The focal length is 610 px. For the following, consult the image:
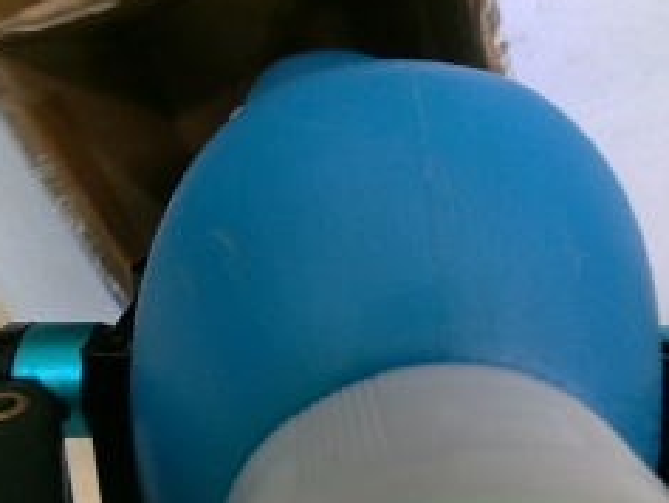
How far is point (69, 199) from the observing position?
0.426 ft

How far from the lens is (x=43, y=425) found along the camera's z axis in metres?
0.078

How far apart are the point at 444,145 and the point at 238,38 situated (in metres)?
0.219

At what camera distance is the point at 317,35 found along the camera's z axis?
283 millimetres

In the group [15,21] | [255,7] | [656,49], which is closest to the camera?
[15,21]

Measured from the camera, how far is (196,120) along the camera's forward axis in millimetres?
289

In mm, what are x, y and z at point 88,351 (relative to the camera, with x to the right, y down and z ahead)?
(-40, 16, 97)

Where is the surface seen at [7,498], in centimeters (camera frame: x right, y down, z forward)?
(-3.6, 2.7, 6.4)

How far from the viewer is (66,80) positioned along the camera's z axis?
15.8 centimetres

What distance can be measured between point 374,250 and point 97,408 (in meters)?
0.053

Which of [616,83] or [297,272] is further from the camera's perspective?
[616,83]

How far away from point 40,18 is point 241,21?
0.173m

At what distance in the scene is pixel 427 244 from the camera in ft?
0.263

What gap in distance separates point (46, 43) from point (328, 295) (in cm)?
11.8

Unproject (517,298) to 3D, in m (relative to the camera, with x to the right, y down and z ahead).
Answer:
(0.024, 0.006, 0.080)

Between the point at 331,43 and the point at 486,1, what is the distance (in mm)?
164

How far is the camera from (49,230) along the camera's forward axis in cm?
30.2

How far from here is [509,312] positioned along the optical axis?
0.260 feet

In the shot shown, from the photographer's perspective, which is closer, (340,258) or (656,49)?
(340,258)

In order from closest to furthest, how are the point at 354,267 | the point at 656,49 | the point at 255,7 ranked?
the point at 354,267
the point at 255,7
the point at 656,49

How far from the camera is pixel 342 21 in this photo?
0.283m

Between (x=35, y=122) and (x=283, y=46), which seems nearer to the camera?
(x=35, y=122)
